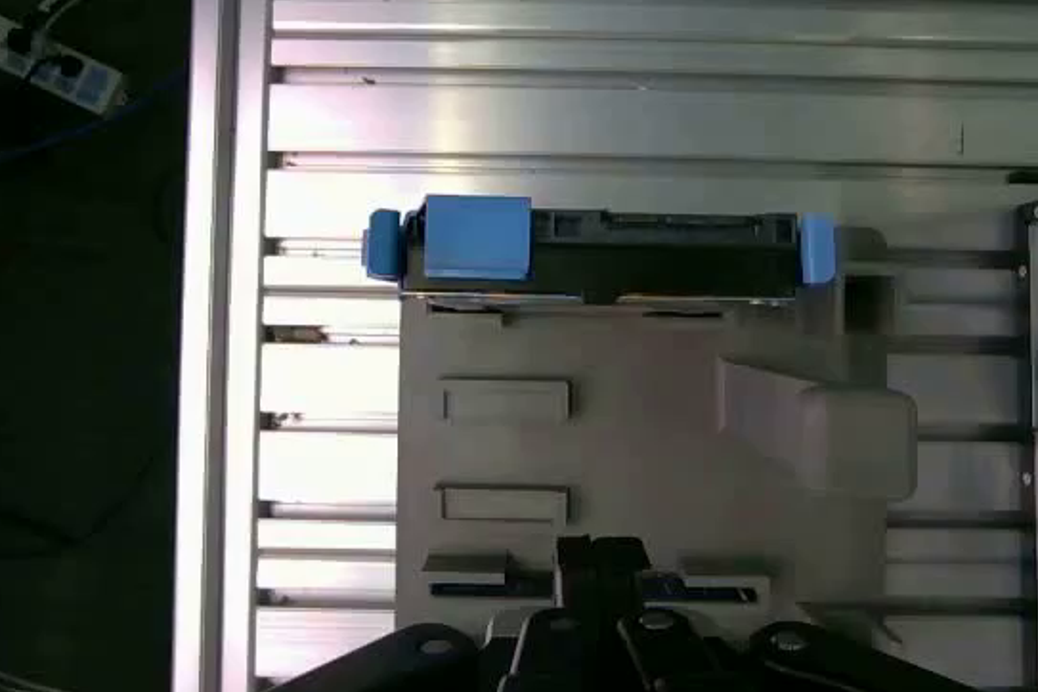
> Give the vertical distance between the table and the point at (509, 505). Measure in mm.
Its height is 16 mm.
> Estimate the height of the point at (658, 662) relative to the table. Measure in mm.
Its height is 246 mm.
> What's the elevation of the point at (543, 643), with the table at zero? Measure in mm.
It's 240 mm up.
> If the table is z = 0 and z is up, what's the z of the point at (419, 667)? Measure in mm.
Its height is 243 mm.
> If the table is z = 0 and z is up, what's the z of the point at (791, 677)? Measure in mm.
Its height is 242 mm.
